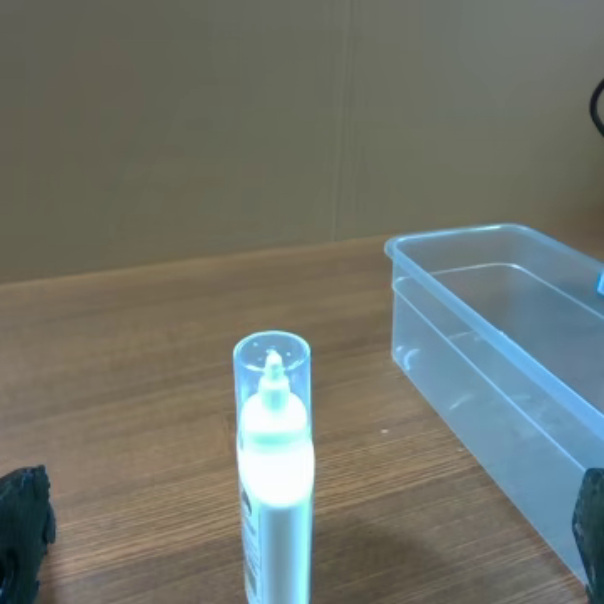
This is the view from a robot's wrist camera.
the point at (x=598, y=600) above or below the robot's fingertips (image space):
below
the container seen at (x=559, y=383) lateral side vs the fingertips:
right
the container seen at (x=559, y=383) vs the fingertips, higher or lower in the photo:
higher
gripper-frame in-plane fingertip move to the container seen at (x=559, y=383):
11 cm to the right, then 7 cm down
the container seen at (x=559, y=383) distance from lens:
25 cm
